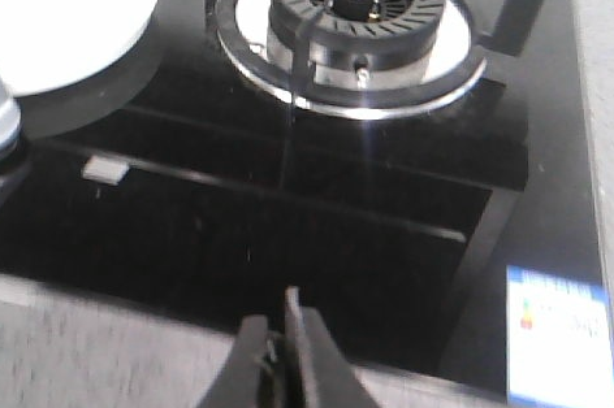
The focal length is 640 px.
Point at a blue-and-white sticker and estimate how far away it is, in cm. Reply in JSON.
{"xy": [562, 351], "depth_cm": 27.6}
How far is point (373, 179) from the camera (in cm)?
33.6
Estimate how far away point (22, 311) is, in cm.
27.8
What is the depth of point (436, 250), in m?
0.308
